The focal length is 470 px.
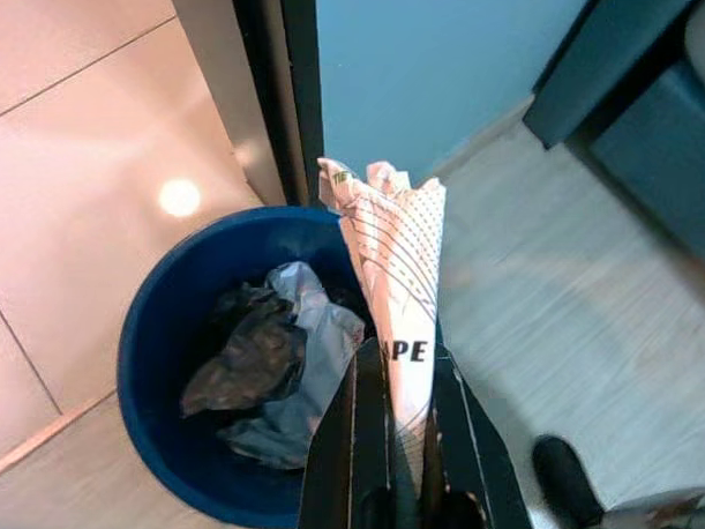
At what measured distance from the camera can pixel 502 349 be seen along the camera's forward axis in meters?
0.721

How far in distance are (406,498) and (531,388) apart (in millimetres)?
702

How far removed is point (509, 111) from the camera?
0.771m

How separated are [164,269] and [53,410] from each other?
0.375m

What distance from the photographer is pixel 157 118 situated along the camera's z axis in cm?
81.6

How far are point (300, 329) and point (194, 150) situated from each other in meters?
0.449

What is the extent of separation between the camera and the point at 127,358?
0.411 m

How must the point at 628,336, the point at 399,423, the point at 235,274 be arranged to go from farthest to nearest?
the point at 628,336, the point at 235,274, the point at 399,423

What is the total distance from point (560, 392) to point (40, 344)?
769mm

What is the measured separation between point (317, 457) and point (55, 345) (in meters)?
0.754

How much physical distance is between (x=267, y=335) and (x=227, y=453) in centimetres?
13.4

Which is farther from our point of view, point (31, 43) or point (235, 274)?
point (31, 43)

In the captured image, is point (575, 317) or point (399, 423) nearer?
point (399, 423)

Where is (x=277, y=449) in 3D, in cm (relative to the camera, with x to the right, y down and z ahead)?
(-8.1, 19.9, 50.6)

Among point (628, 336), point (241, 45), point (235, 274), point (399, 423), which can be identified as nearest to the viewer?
point (399, 423)

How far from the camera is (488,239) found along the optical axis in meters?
0.773

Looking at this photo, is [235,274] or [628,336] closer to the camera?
[235,274]

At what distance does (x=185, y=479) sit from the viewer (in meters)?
0.382

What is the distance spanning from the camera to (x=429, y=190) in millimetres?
94

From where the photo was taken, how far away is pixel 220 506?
14.45 inches

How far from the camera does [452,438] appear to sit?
0.072 meters

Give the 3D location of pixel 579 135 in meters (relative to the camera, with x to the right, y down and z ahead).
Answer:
(0.395, -0.224, 0.817)

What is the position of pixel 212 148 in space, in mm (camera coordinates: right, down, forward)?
(-236, -195, 804)
